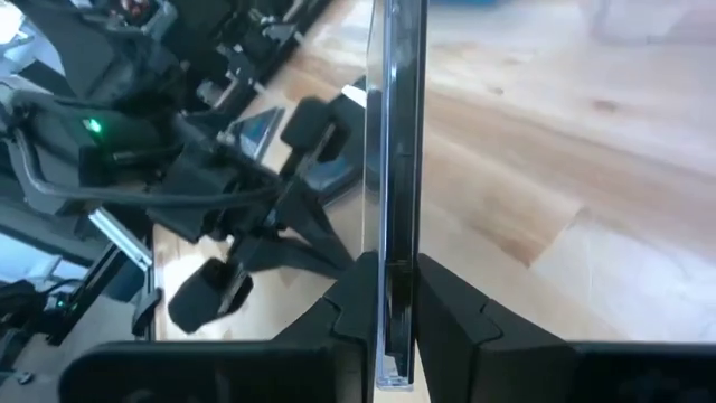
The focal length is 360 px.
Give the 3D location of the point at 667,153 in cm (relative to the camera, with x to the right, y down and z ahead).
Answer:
(14.9, -2.5, 17.5)

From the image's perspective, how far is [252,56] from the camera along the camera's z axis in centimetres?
60.6

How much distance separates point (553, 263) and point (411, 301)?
12.7 centimetres

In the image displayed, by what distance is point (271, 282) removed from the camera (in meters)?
0.331

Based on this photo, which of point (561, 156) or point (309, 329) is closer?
point (309, 329)

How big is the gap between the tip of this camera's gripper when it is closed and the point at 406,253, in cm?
2.0

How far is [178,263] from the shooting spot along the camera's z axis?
48.4 centimetres

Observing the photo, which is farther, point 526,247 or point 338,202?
point 338,202

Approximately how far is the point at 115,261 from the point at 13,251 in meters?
1.511

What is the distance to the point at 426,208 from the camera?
256 millimetres

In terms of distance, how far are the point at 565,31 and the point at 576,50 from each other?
0.080ft

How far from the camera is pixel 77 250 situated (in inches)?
69.06

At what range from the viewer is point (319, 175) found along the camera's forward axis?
357 mm

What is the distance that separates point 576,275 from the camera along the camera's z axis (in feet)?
0.573

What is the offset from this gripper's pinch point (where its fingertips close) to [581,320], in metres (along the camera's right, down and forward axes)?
(0.090, 0.034, 0.055)

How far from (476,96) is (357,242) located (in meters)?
0.144

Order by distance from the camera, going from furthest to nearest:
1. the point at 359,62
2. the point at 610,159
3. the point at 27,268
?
the point at 27,268, the point at 359,62, the point at 610,159

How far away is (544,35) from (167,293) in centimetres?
49.1

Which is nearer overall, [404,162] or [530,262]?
[404,162]

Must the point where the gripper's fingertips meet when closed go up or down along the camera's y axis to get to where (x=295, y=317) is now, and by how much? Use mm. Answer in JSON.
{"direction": "down", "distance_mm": 70}

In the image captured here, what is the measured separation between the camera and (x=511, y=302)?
18.8cm

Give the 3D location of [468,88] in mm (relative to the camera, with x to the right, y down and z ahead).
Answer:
(86, -92, 289)

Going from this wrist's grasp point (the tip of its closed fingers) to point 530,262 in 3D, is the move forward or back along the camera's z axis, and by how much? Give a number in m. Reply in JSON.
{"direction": "forward", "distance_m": 0.083}

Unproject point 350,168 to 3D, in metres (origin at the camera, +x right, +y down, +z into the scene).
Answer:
(-0.008, -0.033, 0.328)

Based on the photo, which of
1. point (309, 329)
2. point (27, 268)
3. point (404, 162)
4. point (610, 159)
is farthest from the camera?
point (27, 268)

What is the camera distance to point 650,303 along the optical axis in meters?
0.152

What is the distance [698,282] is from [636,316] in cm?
2.6
